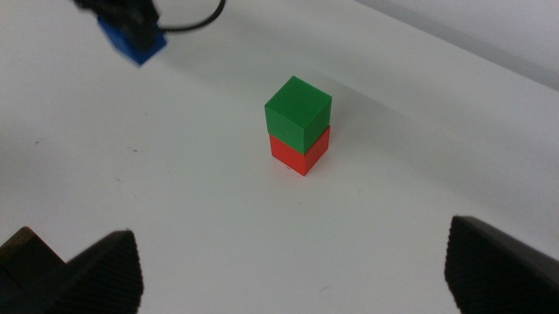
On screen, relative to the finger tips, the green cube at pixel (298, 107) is higher.
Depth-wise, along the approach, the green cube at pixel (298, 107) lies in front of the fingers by 29.0 cm.
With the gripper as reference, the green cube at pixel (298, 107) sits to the right.
